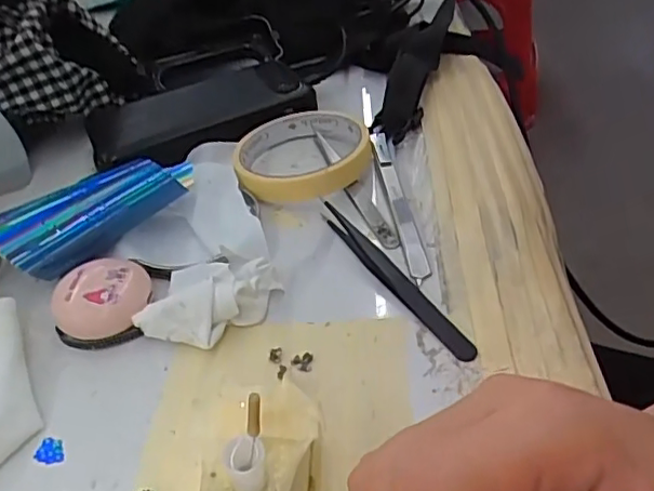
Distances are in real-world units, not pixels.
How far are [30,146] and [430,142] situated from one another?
0.919 ft

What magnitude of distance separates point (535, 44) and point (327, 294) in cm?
171.2

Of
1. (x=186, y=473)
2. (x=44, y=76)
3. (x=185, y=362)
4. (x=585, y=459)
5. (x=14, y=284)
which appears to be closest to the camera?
(x=585, y=459)

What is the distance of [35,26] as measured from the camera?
42.1cm

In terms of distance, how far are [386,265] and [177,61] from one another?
30.2 centimetres

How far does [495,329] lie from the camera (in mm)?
294

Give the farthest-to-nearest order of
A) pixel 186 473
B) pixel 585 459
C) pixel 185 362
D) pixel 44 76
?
pixel 44 76 → pixel 185 362 → pixel 186 473 → pixel 585 459

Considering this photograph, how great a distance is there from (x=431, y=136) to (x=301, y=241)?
4.79 inches

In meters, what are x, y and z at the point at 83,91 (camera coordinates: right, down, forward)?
(-0.174, -0.111, 0.452)

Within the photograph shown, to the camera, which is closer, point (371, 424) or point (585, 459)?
point (585, 459)

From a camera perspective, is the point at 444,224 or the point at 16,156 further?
the point at 16,156

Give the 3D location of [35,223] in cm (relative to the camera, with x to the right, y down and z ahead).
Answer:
(-15.4, -1.2, 33.3)

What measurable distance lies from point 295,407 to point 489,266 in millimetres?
139

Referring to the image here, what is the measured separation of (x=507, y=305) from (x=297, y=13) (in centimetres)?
37.8

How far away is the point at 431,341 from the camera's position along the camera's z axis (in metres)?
0.295

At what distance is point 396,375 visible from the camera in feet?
0.927

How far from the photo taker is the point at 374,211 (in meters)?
0.371

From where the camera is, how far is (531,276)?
1.041 feet

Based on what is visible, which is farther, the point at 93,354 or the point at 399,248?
the point at 399,248

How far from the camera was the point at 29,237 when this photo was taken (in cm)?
33.0

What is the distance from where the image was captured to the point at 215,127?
42.5cm

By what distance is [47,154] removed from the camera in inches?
17.55

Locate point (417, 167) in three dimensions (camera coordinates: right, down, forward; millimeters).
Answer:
(57, -50, 399)
